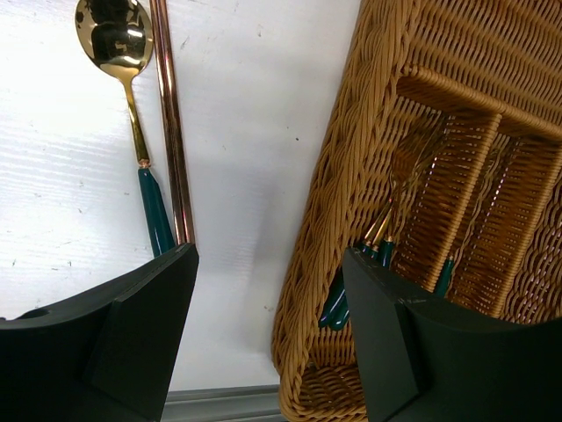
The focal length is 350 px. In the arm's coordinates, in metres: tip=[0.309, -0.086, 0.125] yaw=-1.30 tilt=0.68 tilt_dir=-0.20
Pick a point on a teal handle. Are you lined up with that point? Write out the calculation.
Teal handle: pixel (162, 242)
Going straight down, the gripper lands at: (220, 195)
Gap right in the image ~ -0.042 m
Gap up in the image ~ -0.029 m
Image right, in the arm's axes = (cos(yaw), sin(yaw)) = (cos(-1.30), sin(-1.30)) = (0.267, -0.964)
Image up, in the arm's axes = (-sin(yaw), cos(yaw)) = (0.964, 0.267)
Move = gap right * image right + gap up * image up = -0.042 * (0.267, -0.964) + (-0.029) * (0.964, 0.267) = (-0.039, 0.033) m
New position = tip + move = (0.309, -0.086) + (-0.039, 0.033) = (0.270, -0.053) m
Distance to move = sqrt((-0.039)**2 + 0.033**2) = 0.051 m
Lined up (within 0.02 m)? 0.051 >= 0.02, so no
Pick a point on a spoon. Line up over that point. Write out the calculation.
Spoon: pixel (114, 30)
Going straight down, the gripper lands at: (220, 195)
Gap right in the image ~ -0.056 m
Gap up in the image ~ 0.100 m
Image right, in the arm's axes = (cos(yaw), sin(yaw)) = (cos(-1.30), sin(-1.30)) = (0.267, -0.964)
Image up, in the arm's axes = (-sin(yaw), cos(yaw)) = (0.964, 0.267)
Move = gap right * image right + gap up * image up = -0.056 * (0.267, -0.964) + 0.100 * (0.964, 0.267) = (0.081, 0.081) m
New position = tip + move = (0.309, -0.086) + (0.081, 0.081) = (0.390, -0.005) m
Distance to move = sqrt(0.081**2 + 0.081**2) = 0.115 m
Lined up before the move (within 0.02 m)? 0.115 >= 0.02, so no
